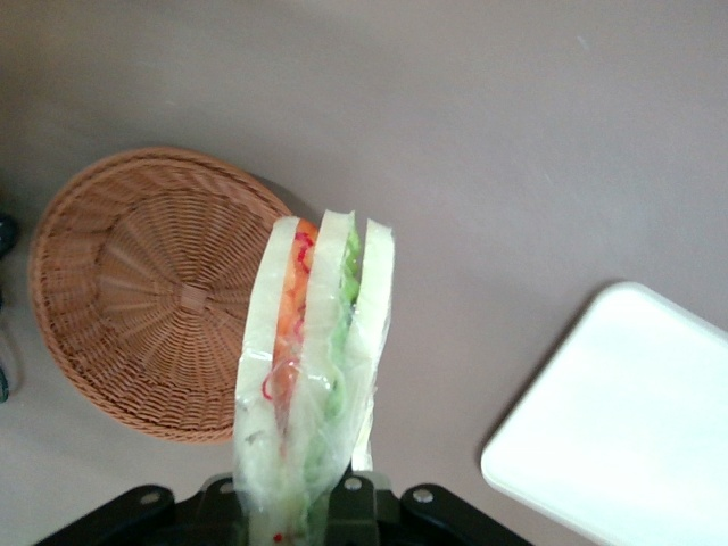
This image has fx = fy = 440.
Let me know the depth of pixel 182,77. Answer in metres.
0.418 m

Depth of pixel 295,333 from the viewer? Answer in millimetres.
140 mm

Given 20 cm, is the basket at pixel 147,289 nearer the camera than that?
no

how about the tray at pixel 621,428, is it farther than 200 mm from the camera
yes

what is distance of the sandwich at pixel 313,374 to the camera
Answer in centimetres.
13.3 cm

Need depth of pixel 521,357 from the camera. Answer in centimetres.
46.3 cm

